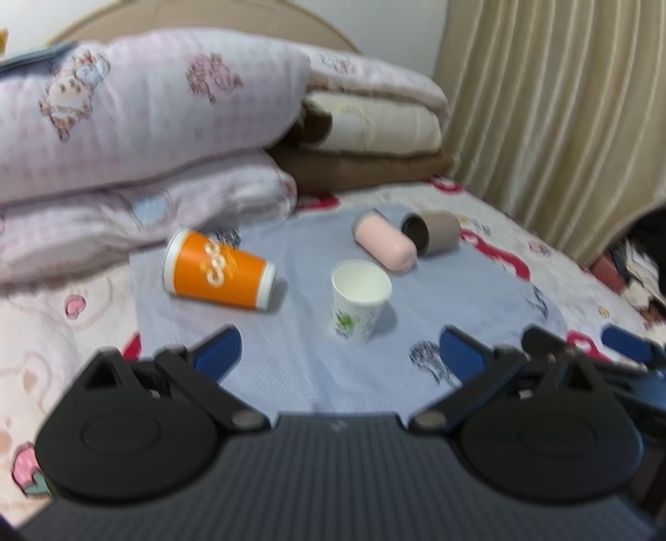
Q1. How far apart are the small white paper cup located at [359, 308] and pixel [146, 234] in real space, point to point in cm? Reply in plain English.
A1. distance from the small white paper cup located at [359, 308] to pixel [146, 234] is roughly 33.7cm

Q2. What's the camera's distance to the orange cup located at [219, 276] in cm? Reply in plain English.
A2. The camera is separated from the orange cup located at [219, 276] by 34.5cm.

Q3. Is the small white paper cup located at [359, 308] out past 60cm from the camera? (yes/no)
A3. No

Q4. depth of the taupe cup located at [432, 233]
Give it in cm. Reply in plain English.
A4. The picture puts the taupe cup located at [432, 233] at a depth of 53.1cm.

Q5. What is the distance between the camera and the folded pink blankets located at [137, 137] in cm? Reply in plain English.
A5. The distance between the camera and the folded pink blankets located at [137, 137] comes out to 33.4cm.

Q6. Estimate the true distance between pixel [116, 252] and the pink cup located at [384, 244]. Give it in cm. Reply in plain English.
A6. The segment joining pixel [116, 252] and the pink cup located at [384, 244] has a length of 43.4cm.

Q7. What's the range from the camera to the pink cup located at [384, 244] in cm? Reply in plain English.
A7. The distance between the camera and the pink cup located at [384, 244] comes out to 49.8cm.

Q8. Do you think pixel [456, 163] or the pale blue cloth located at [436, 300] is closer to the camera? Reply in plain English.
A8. In this photo, of pixel [456, 163] and the pale blue cloth located at [436, 300], the one closer to the camera is the pale blue cloth located at [436, 300].

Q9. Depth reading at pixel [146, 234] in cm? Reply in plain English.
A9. Pixel [146, 234] appears at a camera distance of 40.8cm.

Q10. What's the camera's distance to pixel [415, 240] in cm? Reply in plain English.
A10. The distance between the camera and pixel [415, 240] comes out to 56.2cm.

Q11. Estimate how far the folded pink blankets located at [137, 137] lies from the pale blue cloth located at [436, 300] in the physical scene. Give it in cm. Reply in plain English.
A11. distance from the pale blue cloth located at [436, 300] to the folded pink blankets located at [137, 137] is roughly 50.3cm

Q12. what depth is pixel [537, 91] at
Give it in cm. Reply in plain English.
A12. From where the picture was taken, pixel [537, 91] is about 91.3cm away.

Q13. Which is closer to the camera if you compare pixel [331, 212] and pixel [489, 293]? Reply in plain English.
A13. Of pixel [331, 212] and pixel [489, 293], nearest the camera position is pixel [489, 293].

